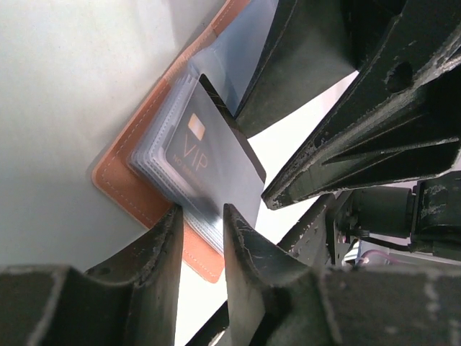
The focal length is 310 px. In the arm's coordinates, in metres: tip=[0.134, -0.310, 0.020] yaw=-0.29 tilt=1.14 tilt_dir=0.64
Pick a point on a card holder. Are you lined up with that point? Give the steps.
Card holder: at (128, 189)
Where the gripper would land if it went straight down: (202, 211)
Error right in the picture ~ -0.034 m
Error up in the picture ~ 0.013 m
Picture right, in the arm's axes = (cos(yaw), sin(yaw)) = (cos(-0.29), sin(-0.29)) = (0.958, -0.286)
Picture up, in the arm's axes = (-sin(yaw), cos(yaw)) = (0.286, 0.958)
Move = error right * picture right + error up * picture up = -0.034 * (0.958, -0.286) + 0.013 * (0.286, 0.958) = (-0.029, 0.022) m
Goal = tip + move = (0.134, -0.310) + (-0.029, 0.022) = (0.105, -0.288) m
Length of the move = sqrt((-0.029)**2 + 0.022**2) = 0.036 m
Lined up (within 0.02 m)? 0.036 >= 0.02, so no
